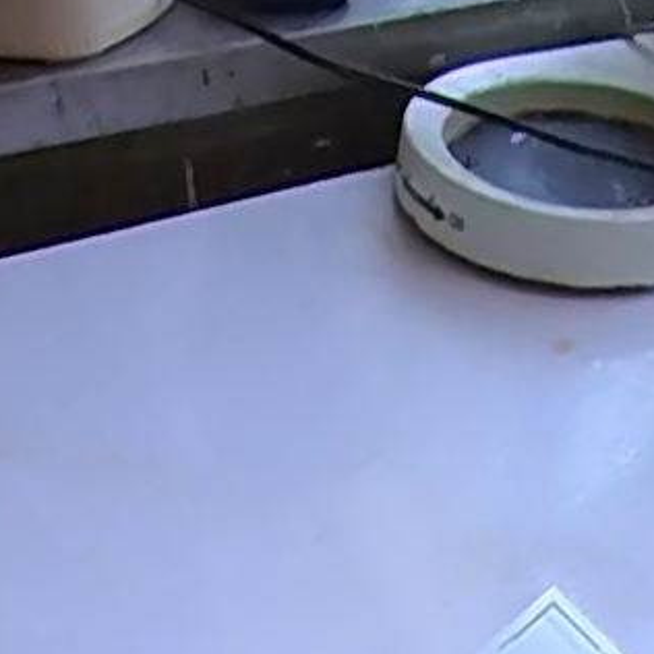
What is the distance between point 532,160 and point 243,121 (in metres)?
0.172

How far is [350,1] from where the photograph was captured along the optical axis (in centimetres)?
71.1

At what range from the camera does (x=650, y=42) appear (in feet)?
2.424

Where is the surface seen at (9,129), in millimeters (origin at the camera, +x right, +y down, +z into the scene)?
(-166, -104, 634)

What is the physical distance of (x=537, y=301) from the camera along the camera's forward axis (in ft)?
1.929

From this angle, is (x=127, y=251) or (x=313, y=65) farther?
(x=313, y=65)

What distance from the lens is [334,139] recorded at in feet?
2.464

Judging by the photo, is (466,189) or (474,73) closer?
(466,189)

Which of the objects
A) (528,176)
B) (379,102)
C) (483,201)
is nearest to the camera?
(483,201)

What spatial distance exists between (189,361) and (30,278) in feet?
0.313

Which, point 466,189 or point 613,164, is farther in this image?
point 613,164

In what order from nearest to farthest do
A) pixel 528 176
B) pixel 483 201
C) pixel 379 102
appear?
pixel 483 201 → pixel 528 176 → pixel 379 102

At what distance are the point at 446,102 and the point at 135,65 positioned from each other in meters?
0.175

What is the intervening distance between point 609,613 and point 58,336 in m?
0.306

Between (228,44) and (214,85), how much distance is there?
0.026 m

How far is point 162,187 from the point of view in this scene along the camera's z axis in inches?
28.19

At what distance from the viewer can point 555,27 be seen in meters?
0.747

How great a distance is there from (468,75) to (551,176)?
92 mm

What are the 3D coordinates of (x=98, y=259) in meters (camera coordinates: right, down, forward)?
(-0.120, -0.035, 0.633)

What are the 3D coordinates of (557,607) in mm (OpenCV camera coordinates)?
(73, 89, 371)

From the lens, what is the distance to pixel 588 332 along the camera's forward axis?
566 mm

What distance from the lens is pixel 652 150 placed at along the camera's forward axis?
0.671 metres

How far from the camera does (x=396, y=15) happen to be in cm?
73.5
